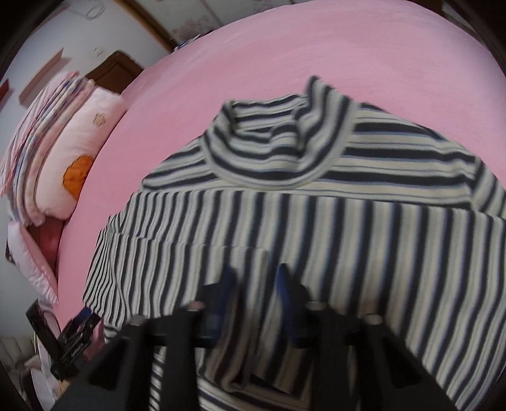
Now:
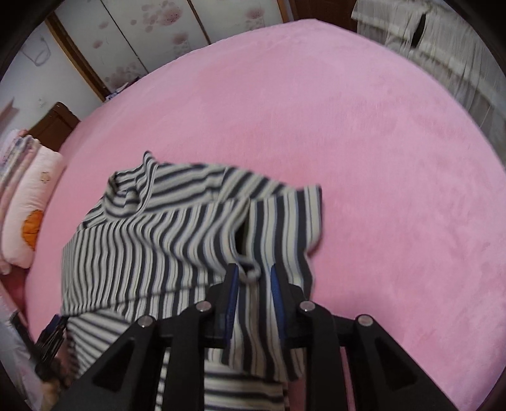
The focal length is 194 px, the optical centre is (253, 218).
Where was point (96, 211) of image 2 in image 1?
[188, 157]
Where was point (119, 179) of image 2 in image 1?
[238, 112]
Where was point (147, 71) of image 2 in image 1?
[221, 26]
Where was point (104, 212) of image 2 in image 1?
[209, 161]
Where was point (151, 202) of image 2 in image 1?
[345, 163]
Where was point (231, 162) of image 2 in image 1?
[461, 145]
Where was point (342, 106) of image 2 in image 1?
out of view
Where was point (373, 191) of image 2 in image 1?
out of view
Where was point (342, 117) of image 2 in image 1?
out of view
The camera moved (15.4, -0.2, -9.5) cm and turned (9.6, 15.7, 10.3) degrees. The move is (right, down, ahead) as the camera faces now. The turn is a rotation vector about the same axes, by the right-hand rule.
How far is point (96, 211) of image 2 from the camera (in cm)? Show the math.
Same point in image 1: (188, 157)
Lens distortion: too large to triangulate
Estimated depth ≈ 26.5 cm
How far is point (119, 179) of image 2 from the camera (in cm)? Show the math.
Same point in image 1: (238, 112)
Lens distortion: too large to triangulate
Estimated depth ≈ 27.2 cm
